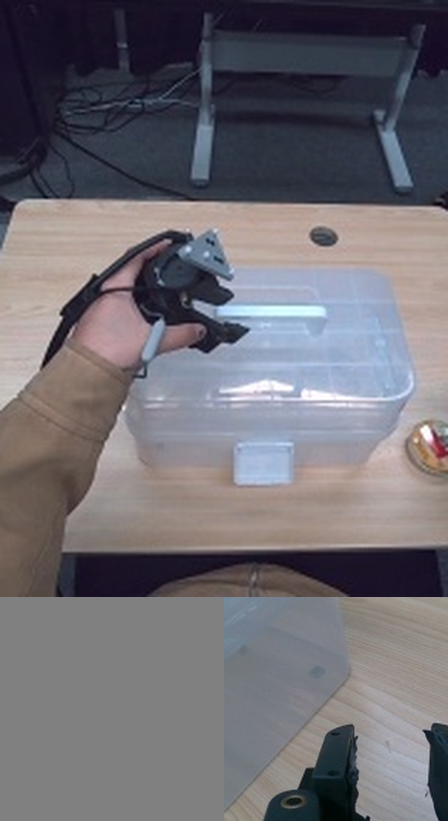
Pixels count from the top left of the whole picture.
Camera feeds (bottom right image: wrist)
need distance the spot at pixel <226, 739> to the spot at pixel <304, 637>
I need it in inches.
2.9
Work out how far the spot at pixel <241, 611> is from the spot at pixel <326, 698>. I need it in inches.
4.1
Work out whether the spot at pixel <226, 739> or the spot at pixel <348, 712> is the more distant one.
spot at pixel <348, 712>
